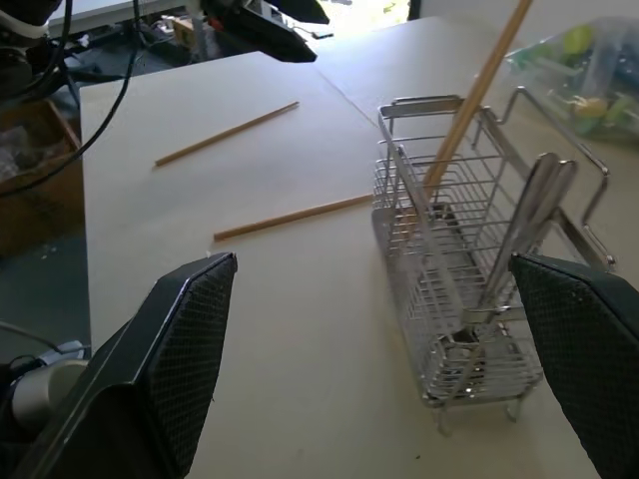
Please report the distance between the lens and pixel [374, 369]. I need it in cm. 31.4 centimetres.
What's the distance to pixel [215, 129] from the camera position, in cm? 57.0 centimetres.
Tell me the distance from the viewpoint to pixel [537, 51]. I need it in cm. 54.6 centimetres.
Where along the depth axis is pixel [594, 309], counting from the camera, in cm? 6.9 centimetres.
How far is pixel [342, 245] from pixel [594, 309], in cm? 34.2 centimetres.
